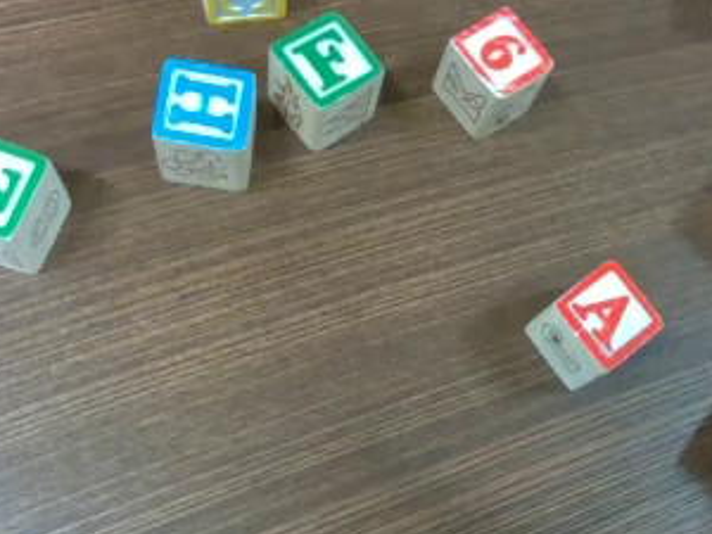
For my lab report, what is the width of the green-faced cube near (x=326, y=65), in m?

0.039 m

